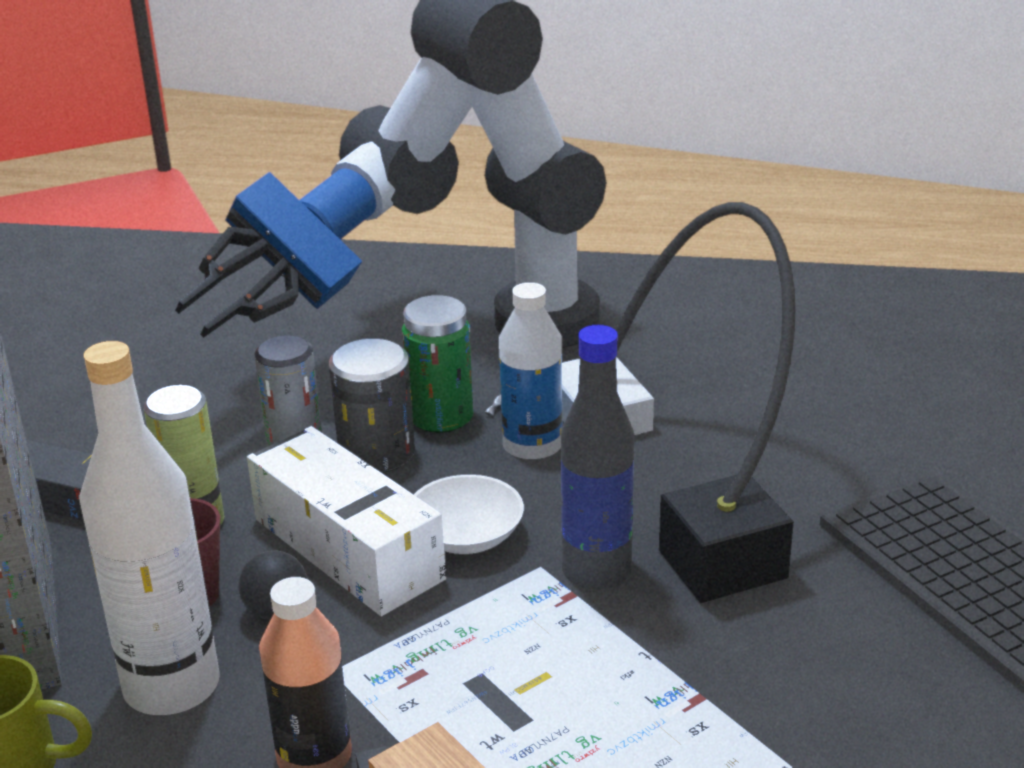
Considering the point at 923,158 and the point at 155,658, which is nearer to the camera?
the point at 155,658

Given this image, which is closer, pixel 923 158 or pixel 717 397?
pixel 717 397

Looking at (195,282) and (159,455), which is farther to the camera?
(195,282)

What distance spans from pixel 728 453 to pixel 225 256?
0.718 m

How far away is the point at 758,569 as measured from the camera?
1.231m

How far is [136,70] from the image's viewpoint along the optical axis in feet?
9.306

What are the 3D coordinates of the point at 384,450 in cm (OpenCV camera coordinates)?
(-12.0, 6.2, 138.5)

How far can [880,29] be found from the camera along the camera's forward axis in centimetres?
376.9

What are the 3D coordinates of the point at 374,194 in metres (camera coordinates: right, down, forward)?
(-0.139, -0.191, 1.487)

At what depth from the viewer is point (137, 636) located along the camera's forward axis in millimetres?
1092

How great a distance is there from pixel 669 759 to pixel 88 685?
18.06 inches

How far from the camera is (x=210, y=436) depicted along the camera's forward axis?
4.231ft

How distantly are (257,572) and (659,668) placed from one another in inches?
13.08

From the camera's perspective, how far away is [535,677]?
45.55 inches

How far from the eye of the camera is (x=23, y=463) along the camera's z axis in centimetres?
119.1

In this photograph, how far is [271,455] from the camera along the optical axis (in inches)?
51.42

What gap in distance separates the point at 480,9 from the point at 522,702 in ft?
2.083
